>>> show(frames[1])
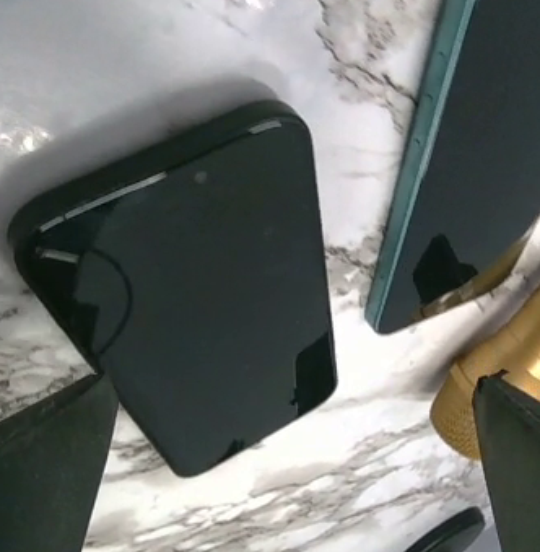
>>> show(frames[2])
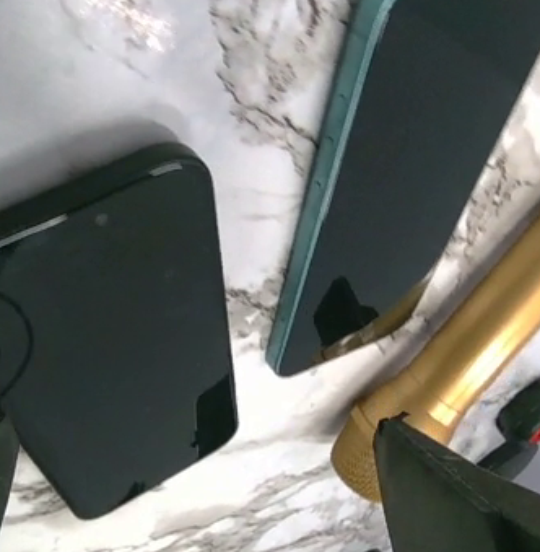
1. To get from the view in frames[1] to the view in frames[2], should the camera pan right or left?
Right
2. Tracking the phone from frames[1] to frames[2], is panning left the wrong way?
No
